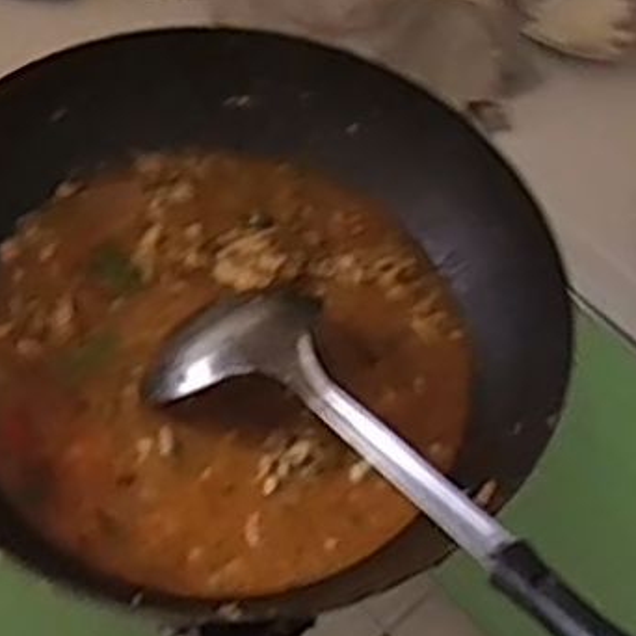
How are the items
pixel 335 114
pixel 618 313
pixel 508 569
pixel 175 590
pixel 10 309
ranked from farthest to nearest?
pixel 618 313 → pixel 335 114 → pixel 10 309 → pixel 175 590 → pixel 508 569

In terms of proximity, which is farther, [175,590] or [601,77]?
[601,77]

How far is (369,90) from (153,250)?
139mm

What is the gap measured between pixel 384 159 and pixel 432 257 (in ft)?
0.190

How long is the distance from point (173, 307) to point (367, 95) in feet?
0.492

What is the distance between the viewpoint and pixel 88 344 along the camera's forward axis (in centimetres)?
55.0

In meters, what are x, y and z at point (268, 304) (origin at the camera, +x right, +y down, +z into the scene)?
(-0.022, -0.007, 0.517)

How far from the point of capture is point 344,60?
0.592 metres

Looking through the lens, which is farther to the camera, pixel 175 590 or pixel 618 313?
pixel 618 313

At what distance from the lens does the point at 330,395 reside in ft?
1.607

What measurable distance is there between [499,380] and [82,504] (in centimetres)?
19.5

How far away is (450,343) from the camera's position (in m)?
0.572

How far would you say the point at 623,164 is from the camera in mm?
896

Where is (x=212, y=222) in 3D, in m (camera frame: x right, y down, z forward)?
(-0.054, -0.050, 0.598)

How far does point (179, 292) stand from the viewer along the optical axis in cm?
56.8

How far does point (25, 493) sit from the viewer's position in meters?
0.504

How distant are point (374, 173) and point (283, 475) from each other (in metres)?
0.173

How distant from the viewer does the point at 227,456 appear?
1.723 feet

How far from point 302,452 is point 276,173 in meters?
0.166

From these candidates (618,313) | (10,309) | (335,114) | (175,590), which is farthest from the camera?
(618,313)

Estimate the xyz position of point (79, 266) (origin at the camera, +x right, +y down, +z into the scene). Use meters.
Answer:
(-0.117, -0.025, 0.569)

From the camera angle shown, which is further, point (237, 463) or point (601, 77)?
point (601, 77)

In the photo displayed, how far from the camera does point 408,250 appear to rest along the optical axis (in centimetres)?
60.0
